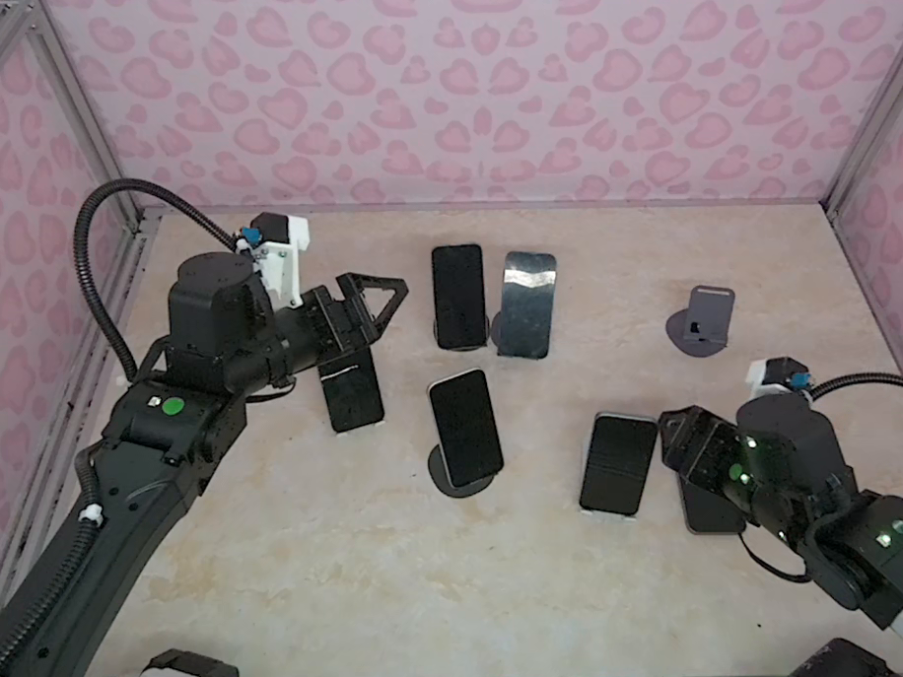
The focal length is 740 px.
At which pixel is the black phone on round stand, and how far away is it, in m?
(462, 406), 0.837 m
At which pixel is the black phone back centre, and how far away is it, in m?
(458, 274), 0.995 m
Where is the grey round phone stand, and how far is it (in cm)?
(702, 329), 102.7 cm
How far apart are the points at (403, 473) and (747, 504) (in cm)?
43.1
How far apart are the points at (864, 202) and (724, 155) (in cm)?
24.4
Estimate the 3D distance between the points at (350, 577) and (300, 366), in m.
0.341
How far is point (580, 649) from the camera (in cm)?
80.7
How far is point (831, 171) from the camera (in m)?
1.227
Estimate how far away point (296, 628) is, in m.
0.821
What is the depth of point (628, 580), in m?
0.855
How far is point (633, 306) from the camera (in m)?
1.109
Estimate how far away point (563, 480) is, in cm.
92.5
